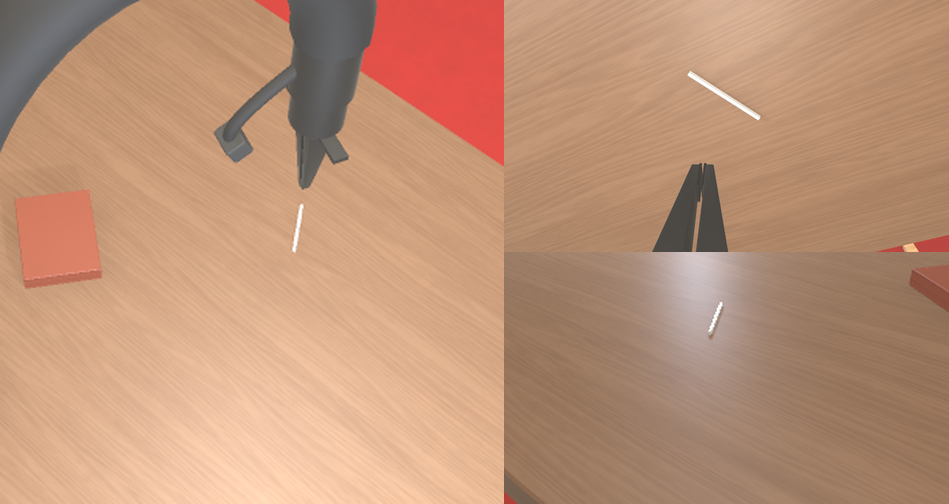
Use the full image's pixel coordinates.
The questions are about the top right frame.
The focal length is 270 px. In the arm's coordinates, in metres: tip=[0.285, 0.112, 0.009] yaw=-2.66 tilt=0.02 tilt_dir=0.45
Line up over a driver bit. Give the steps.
Driver bit: pixel (723, 95)
Going straight down, the gripper lands at: (715, 85)
Gap right in the image: about 0.007 m
Gap up in the image: about -0.006 m
Image right, in the arm's axes = (cos(yaw), sin(yaw)) = (cos(-2.66), sin(-2.66)) = (-0.886, -0.463)
Image up, in the arm's axes = (-sin(yaw), cos(yaw)) = (0.463, -0.886)
Move = gap right * image right + gap up * image up = 0.007 * (-0.886, -0.463) + (-0.006) * (0.463, -0.886) = (-0.009, 0.002) m
New position = tip + move = (0.285, 0.112) + (-0.009, 0.002) = (0.276, 0.114) m
Distance to move = sqrt((-0.009)^2 + 0.002^2) = 0.009 m
Lined up already (within 0.02 m)? 0.009 < 0.02, so yes
